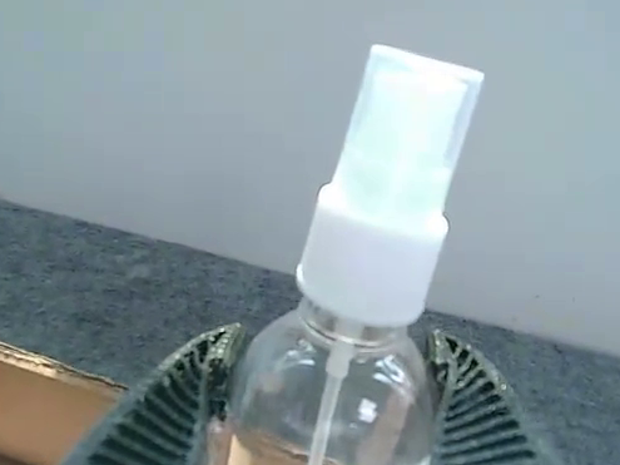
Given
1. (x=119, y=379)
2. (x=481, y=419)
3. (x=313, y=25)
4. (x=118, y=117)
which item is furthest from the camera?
(x=118, y=117)

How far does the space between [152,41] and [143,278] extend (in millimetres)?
105

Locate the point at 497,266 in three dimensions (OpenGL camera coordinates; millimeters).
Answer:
(92, -17, -276)

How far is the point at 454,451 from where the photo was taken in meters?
0.089

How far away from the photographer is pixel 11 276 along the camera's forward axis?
9.64 inches

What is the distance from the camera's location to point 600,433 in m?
0.239

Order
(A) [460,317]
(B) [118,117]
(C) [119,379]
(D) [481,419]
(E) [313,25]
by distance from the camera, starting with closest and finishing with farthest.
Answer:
(D) [481,419]
(C) [119,379]
(E) [313,25]
(B) [118,117]
(A) [460,317]

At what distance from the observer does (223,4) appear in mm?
235

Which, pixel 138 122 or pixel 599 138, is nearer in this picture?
pixel 599 138

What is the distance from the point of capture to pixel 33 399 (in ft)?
0.518

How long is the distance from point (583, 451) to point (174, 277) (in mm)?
191

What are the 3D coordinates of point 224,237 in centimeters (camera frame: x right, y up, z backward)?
(-4.3, -0.3, -28.7)

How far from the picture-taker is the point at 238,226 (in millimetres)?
283

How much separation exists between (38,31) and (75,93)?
0.095ft

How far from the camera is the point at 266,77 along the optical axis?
0.809 feet

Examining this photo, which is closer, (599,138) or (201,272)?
(599,138)

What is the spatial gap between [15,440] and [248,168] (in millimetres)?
148

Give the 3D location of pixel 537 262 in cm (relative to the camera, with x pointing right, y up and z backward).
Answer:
(11.0, -1.5, -27.2)

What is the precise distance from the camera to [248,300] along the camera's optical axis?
0.264m

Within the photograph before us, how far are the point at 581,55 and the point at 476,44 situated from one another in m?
0.042

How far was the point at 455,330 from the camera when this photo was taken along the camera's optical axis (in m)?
0.278

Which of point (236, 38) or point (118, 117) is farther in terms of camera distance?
point (118, 117)

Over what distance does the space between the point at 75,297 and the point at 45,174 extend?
0.076 metres
